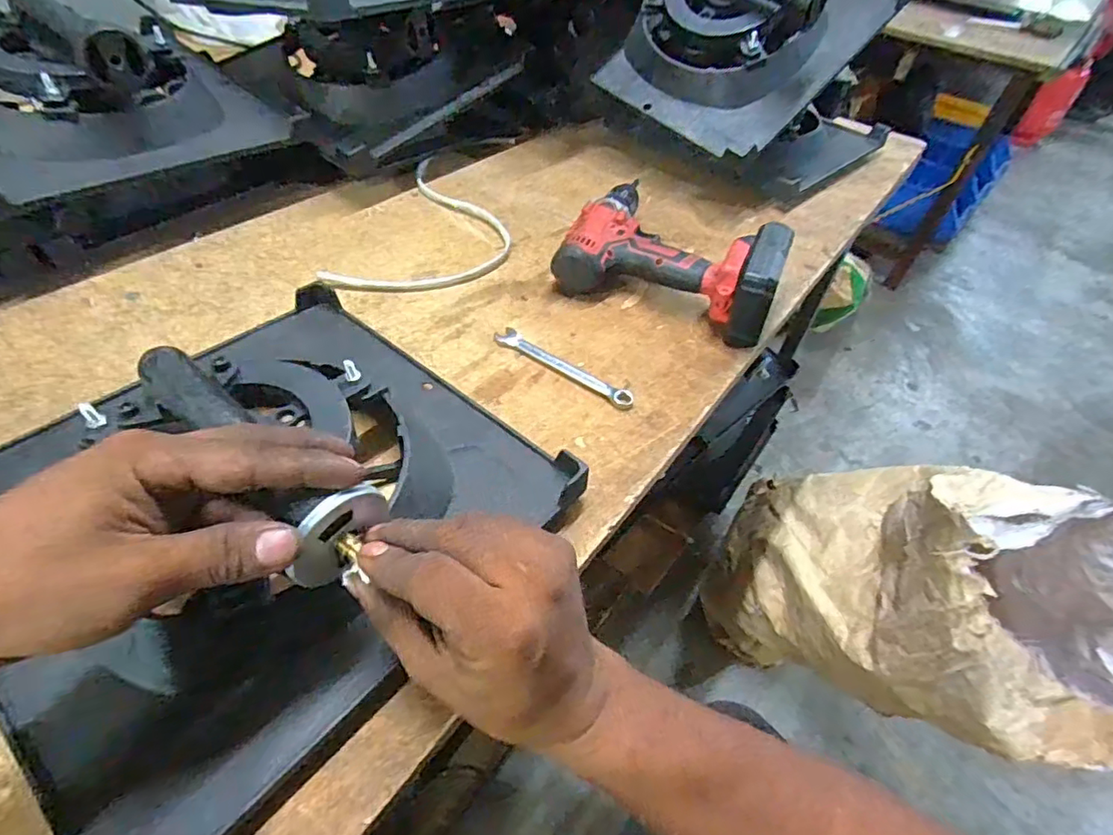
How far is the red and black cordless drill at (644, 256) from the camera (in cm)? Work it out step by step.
Edges: (568, 230), (775, 294)
Actual size across the line of sight ≈ 21.2 cm
Apparent size = √((775 − 568)² + (294 − 230)²) = 217 px
Focal length ≈ 570 px
Distance from the camera = focal length × actual size ÷ apparent size = 570 × 21.2 ÷ 217 = 55.7 cm
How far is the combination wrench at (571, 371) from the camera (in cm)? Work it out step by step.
Edges: (498, 333), (633, 405)
Actual size across the line of sight ≈ 12.7 cm
Apparent size = √((633 − 498)² + (405 − 333)²) = 153 px
Distance from the camera = focal length × actual size ÷ apparent size = 570 × 12.7 ÷ 153 = 47.3 cm
